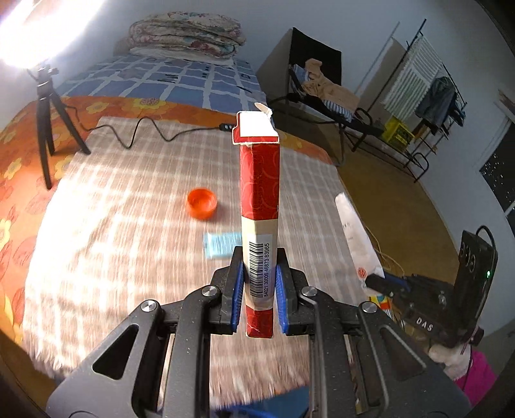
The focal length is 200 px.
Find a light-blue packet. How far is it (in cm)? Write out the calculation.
Pixel: (222, 244)
Edges: (222, 232), (222, 258)
Size in the image = 258 − 232 = 26 px
Actual size ≈ 3.8 cm
Depth = focal length × actual size / size in the image = 200 × 3.8 / 26 = 29.2 cm
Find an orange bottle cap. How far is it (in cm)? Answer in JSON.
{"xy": [202, 203], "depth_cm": 30.0}
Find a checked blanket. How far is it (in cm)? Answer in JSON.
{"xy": [129, 199], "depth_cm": 26.0}
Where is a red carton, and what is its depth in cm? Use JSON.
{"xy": [260, 193], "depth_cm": 8.9}
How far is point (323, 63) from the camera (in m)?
1.28
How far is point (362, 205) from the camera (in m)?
1.18
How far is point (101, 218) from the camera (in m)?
0.22
